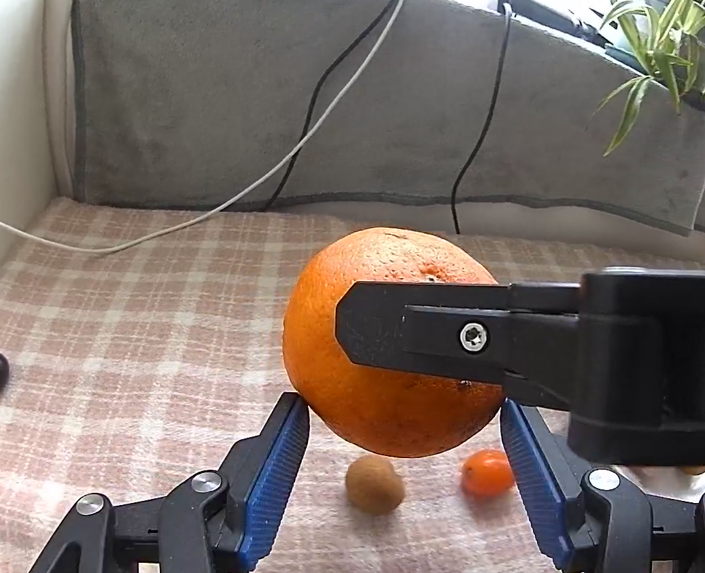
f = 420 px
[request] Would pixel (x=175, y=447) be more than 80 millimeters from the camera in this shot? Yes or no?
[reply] Yes
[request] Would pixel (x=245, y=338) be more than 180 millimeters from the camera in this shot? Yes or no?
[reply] Yes
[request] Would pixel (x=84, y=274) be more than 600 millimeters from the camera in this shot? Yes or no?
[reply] No
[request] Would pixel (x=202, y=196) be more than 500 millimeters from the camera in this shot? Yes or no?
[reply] No
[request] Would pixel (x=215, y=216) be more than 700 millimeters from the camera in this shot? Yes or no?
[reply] No
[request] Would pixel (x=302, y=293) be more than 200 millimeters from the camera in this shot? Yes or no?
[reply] No
